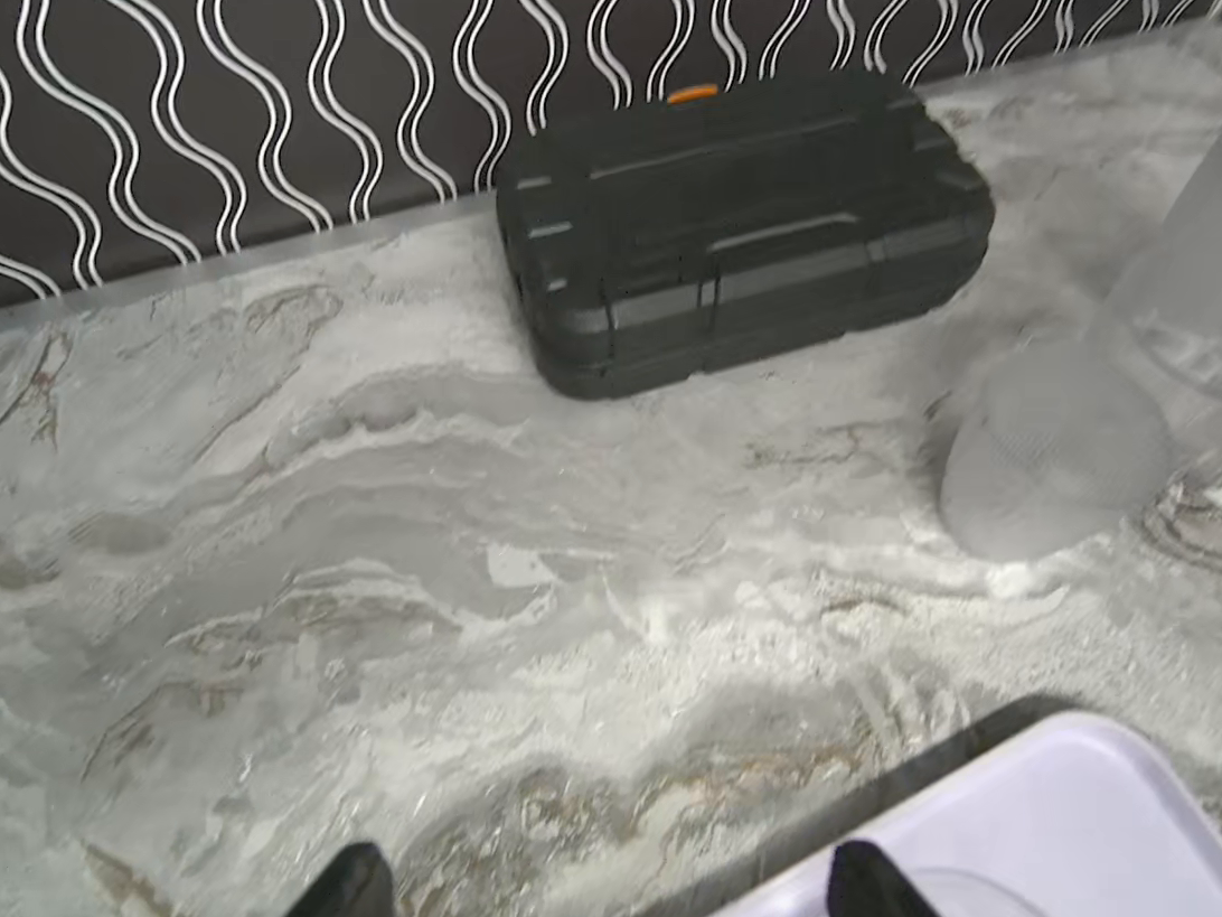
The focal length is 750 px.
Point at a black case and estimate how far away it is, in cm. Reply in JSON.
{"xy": [724, 227], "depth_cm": 36.7}
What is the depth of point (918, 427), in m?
0.393
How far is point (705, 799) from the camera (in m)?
0.304
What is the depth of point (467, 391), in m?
0.399
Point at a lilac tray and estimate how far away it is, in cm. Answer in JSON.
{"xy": [1068, 815], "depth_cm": 29.9}
